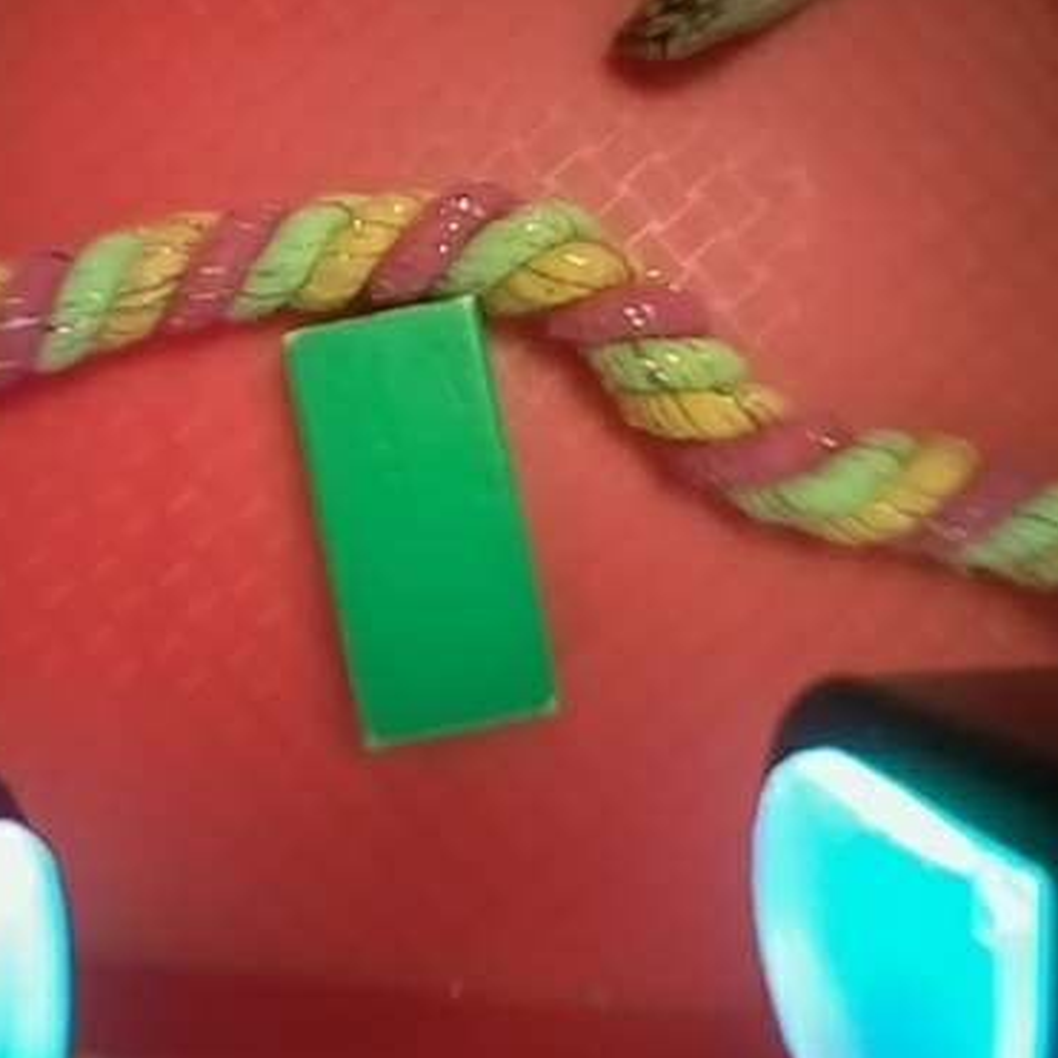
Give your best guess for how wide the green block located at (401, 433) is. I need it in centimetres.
Something like 2.7 centimetres.
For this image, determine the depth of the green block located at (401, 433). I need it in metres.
It's roughly 0.133 metres from the lens.
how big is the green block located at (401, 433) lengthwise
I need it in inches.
2.3 inches or so.
